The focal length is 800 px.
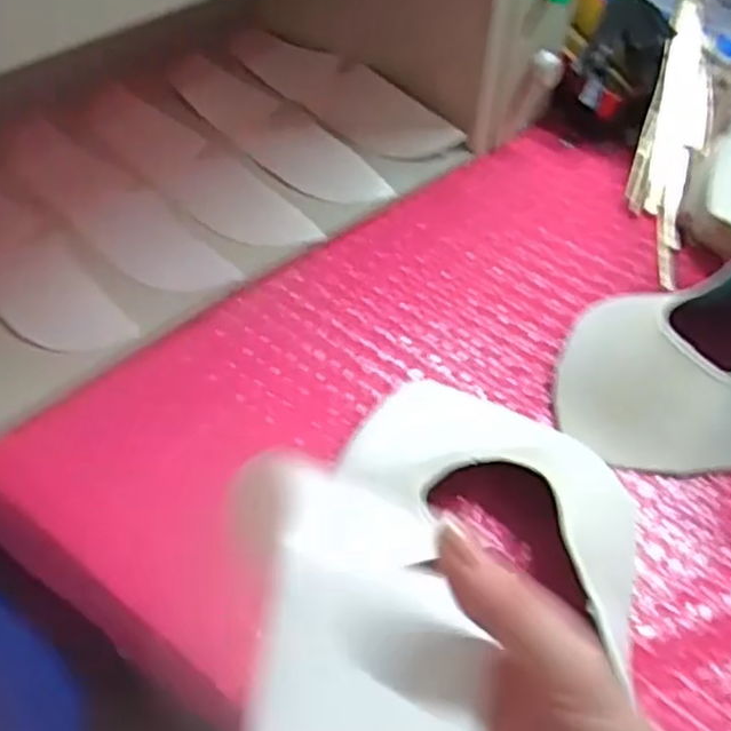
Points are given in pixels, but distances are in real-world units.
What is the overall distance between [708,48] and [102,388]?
60.3 centimetres

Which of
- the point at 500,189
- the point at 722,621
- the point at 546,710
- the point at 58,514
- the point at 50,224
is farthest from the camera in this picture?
the point at 500,189

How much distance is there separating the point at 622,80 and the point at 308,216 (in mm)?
329

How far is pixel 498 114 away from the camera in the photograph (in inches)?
28.27

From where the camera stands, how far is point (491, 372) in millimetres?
560

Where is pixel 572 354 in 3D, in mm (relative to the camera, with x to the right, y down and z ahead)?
(141, -7, 540)

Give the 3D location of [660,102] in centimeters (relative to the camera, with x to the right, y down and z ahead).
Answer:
(26.0, -23.0, 71.5)

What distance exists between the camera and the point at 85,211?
634mm

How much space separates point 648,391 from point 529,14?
330 mm

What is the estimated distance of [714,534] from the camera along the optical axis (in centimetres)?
47.5

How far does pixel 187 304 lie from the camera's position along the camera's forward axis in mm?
580

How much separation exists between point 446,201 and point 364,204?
7.9 centimetres

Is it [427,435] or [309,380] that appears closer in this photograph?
[427,435]

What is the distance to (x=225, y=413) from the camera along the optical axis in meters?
0.53

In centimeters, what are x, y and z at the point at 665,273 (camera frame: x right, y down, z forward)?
(23.9, -7.2, 63.7)

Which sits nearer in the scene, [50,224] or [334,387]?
[334,387]

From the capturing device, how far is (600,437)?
1.734 feet

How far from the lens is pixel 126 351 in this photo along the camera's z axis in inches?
21.73

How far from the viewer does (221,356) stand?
56.0 cm

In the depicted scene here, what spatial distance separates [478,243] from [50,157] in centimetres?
35.8

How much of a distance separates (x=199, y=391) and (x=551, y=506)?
0.25m

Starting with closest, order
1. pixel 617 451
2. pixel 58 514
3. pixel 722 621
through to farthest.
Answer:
pixel 722 621
pixel 58 514
pixel 617 451

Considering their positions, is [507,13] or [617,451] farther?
[507,13]
